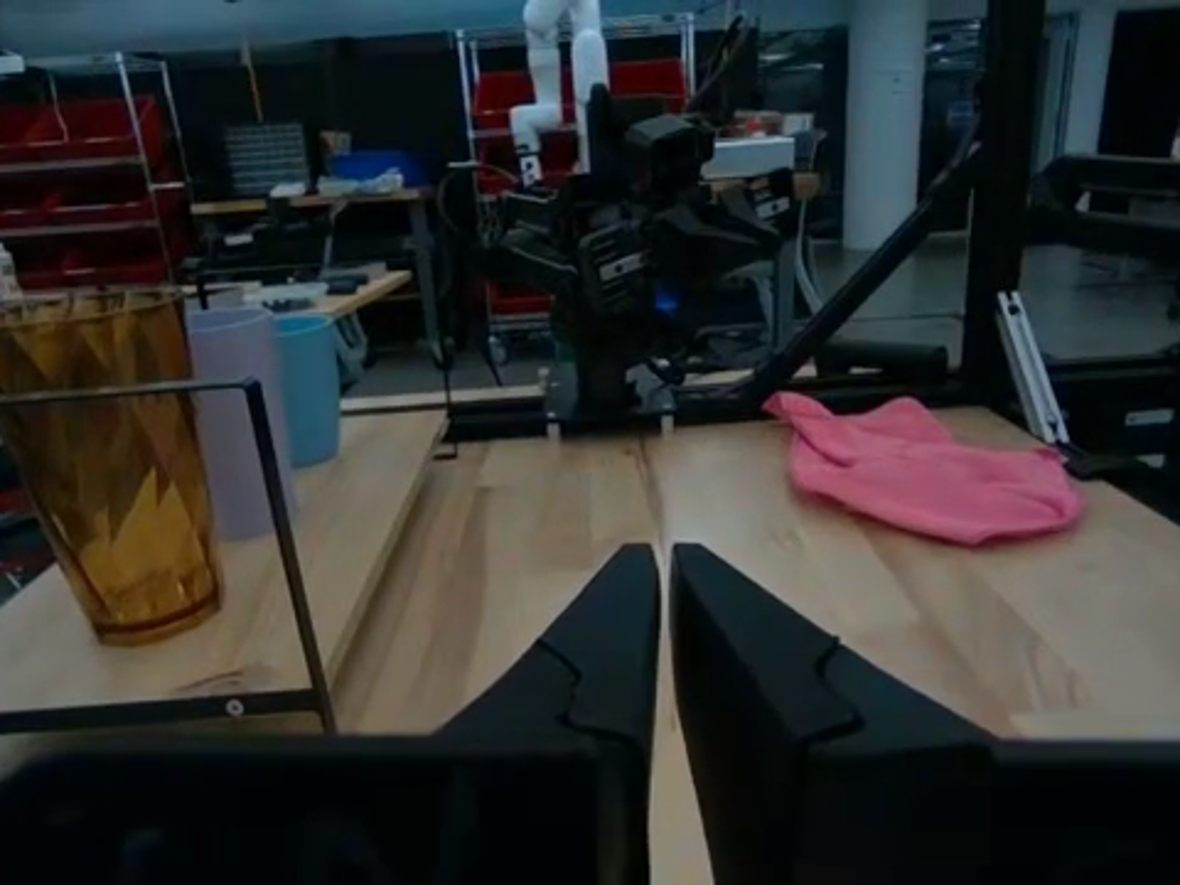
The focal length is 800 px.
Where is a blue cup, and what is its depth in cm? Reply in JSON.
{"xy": [306, 333], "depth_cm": 56.8}
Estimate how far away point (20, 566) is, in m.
2.331
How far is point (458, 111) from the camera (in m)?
4.036
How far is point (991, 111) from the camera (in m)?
0.681
